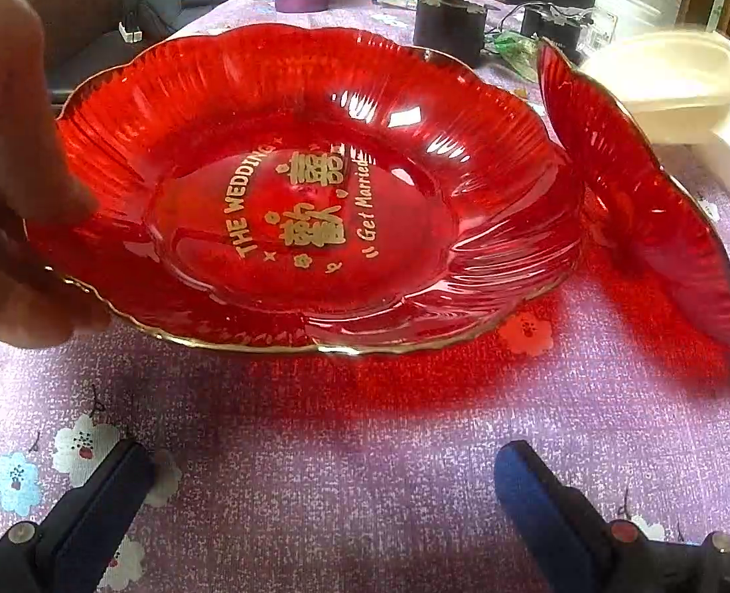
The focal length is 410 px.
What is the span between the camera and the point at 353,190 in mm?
171

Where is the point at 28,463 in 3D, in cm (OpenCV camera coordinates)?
(-10.2, 5.0, 8.5)

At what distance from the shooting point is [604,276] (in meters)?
0.159

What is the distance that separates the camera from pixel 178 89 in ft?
0.529

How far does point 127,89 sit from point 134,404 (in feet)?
0.451

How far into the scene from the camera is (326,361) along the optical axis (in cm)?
12.0

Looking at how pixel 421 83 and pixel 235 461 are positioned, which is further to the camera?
pixel 421 83

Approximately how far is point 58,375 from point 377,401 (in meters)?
0.104

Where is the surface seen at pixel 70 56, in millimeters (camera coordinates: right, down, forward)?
(-917, -811, 892)

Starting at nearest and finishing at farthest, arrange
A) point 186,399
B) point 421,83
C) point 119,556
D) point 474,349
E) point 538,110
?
point 119,556
point 186,399
point 474,349
point 421,83
point 538,110

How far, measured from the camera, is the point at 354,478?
99 mm

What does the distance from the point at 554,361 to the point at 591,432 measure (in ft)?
0.093

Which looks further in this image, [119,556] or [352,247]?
[352,247]

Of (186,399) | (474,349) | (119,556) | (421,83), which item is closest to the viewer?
(119,556)

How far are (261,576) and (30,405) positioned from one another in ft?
0.300

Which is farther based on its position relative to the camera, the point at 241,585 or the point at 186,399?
the point at 186,399

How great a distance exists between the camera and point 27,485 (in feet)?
0.265

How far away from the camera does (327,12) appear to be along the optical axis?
377 mm

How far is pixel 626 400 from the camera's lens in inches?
4.84

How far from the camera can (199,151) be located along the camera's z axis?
17.1 centimetres

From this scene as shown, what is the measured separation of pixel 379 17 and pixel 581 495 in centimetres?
45.8

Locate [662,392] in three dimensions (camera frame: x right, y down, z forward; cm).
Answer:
(11.9, 3.5, 12.6)

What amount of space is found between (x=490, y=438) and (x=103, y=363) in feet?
0.401
